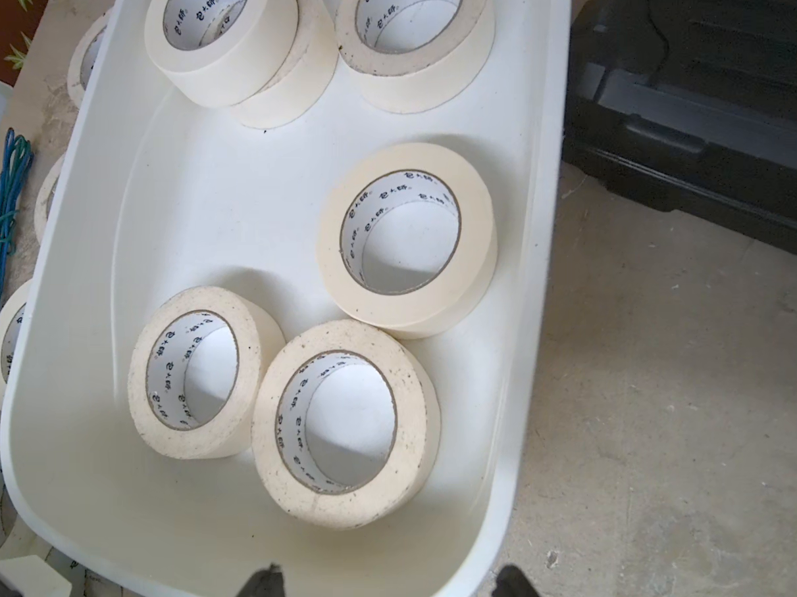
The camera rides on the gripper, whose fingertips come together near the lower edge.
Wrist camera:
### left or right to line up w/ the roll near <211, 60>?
That's left.

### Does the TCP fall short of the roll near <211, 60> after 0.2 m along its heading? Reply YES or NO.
YES.

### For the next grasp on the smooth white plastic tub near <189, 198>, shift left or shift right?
Left.

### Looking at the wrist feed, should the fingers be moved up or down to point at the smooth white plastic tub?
The gripper should go up.

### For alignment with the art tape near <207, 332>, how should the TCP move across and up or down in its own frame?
Move 0.142 m left and 0.065 m down.

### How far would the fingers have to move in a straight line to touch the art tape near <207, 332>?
0.301 m, roughly.

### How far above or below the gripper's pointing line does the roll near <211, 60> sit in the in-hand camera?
Estimate: 0.113 m up.

